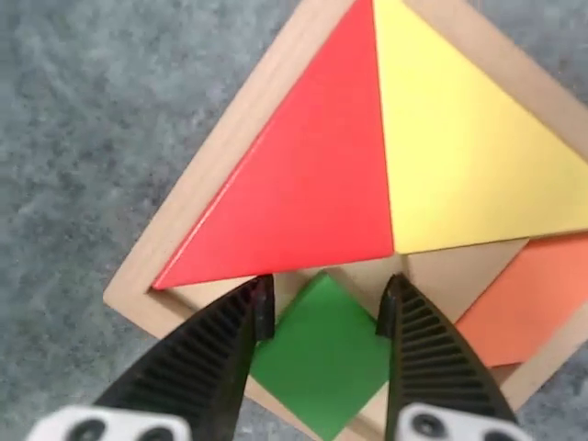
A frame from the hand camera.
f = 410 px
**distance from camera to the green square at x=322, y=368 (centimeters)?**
11.9 centimeters.

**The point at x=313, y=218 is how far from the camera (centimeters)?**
Roughly 11.4 centimeters.

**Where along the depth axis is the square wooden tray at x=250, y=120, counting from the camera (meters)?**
About 0.109 meters from the camera.

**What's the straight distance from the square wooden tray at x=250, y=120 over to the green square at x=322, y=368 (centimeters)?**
roughly 7.2 centimeters

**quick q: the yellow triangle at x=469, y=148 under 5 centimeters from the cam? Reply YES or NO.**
NO

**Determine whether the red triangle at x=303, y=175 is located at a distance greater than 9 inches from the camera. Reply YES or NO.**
NO

